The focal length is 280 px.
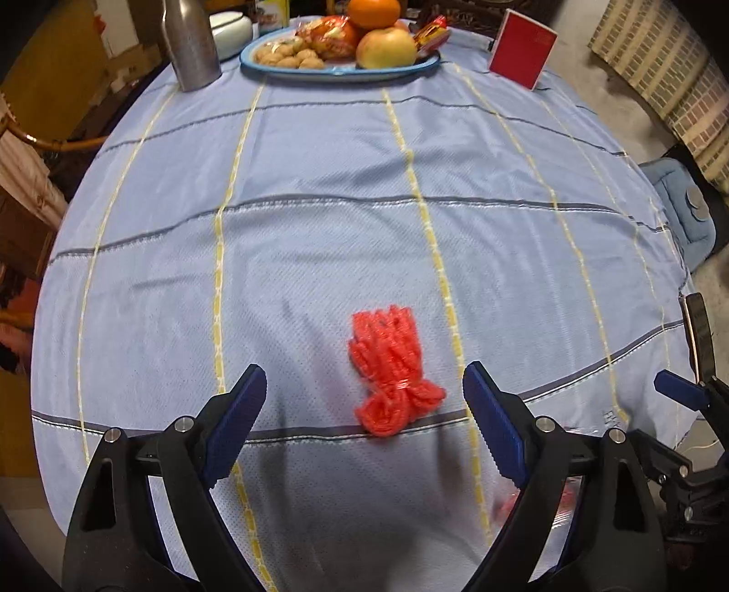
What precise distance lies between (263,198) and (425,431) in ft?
0.646

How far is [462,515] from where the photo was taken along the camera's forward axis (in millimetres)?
133

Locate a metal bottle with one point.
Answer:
[189,41]

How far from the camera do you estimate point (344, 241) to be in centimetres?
19.7

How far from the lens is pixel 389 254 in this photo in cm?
19.7

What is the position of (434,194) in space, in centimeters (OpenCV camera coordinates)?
(5.8, -8.3, 22.2)

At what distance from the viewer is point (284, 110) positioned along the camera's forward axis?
0.843 ft

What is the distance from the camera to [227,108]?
0.259 metres

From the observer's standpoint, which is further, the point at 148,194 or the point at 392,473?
the point at 148,194

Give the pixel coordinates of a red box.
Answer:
(523, 47)

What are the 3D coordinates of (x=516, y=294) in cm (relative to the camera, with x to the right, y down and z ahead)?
(11.6, 0.2, 19.5)

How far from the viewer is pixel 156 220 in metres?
0.194

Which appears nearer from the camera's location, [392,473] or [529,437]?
[529,437]

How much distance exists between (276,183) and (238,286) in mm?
91

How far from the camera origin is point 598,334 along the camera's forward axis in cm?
18.9

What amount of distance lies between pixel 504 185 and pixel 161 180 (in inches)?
13.50

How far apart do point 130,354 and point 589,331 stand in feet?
1.235

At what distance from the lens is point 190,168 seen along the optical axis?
8.57 inches

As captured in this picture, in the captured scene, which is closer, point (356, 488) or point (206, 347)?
point (356, 488)

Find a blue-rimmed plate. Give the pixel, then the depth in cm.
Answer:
[339,70], 26.2 cm
